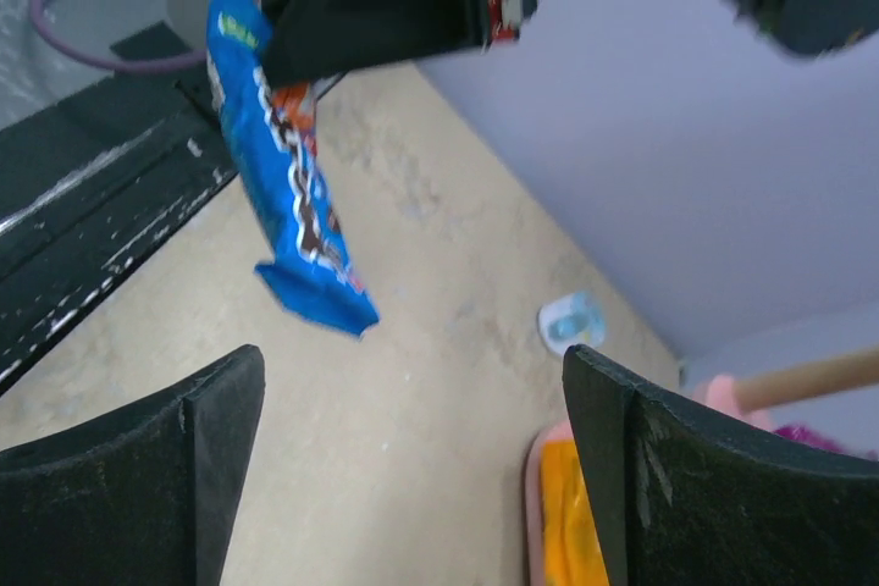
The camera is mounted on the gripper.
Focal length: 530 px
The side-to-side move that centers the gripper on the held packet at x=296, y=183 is 3.7 centimetres left.
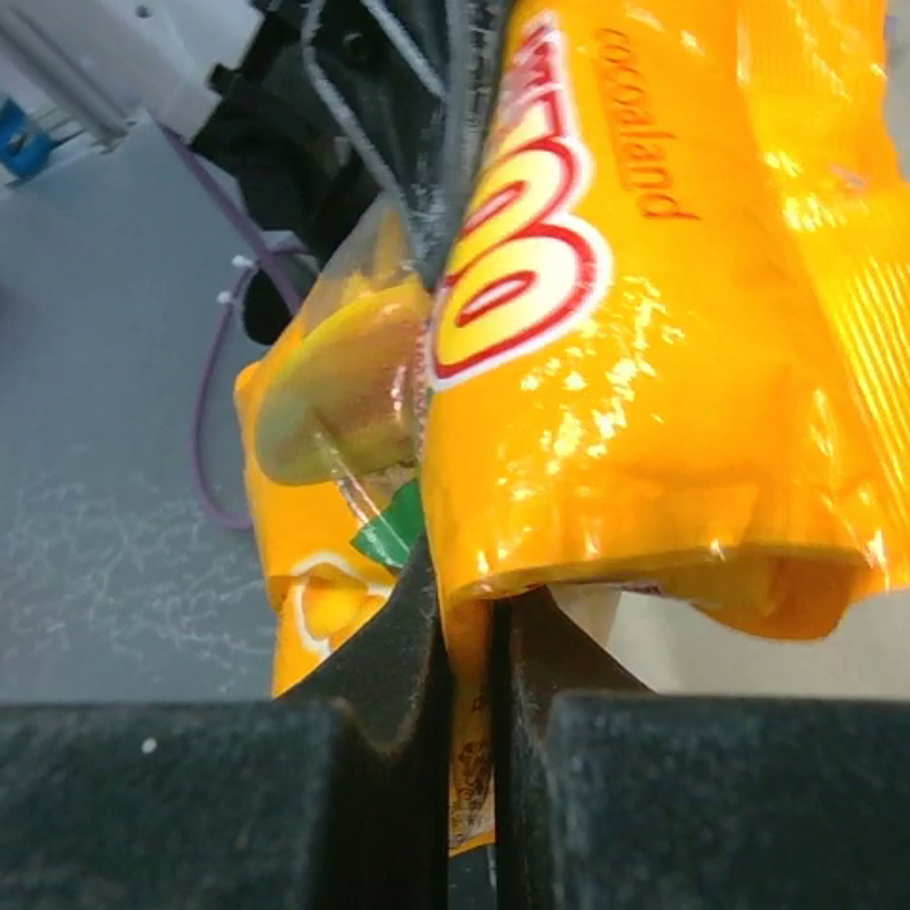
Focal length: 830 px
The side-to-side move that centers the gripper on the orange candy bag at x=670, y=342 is 2.3 centimetres right.
